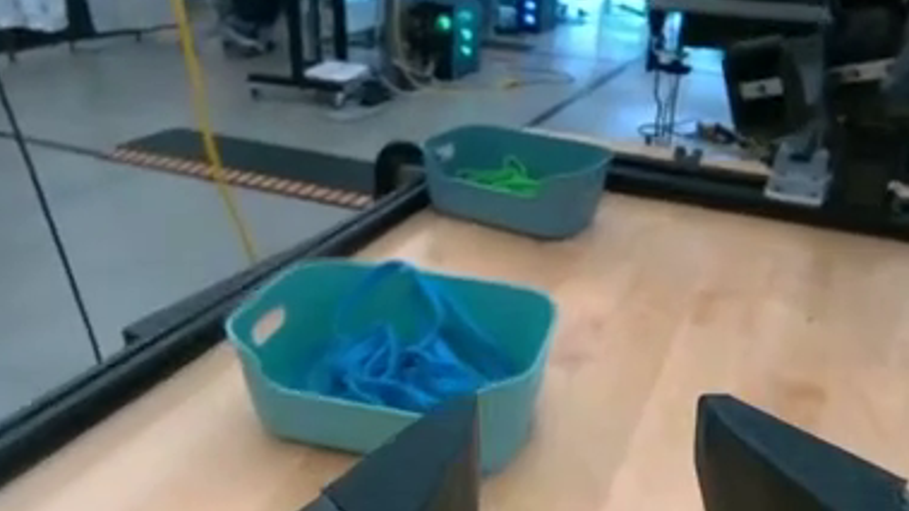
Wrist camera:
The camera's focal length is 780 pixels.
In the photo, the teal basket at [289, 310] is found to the left of the gripper.
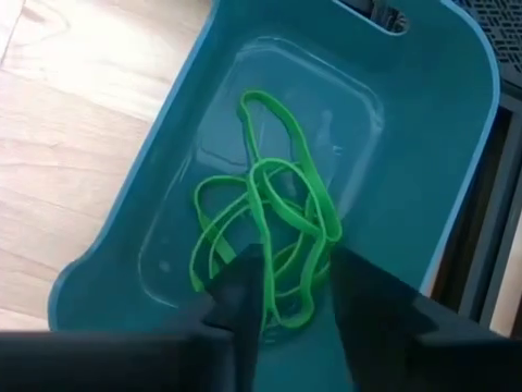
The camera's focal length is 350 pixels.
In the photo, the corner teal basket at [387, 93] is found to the right of the gripper.
